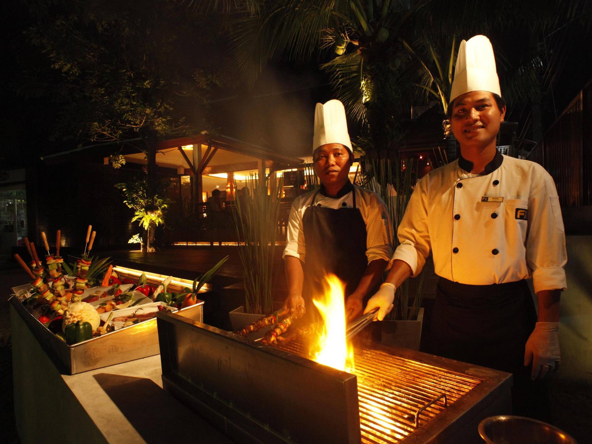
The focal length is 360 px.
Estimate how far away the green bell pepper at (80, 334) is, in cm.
174.1
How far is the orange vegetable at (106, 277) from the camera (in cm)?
307.2
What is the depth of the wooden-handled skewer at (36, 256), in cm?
280.3
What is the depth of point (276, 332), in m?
1.400
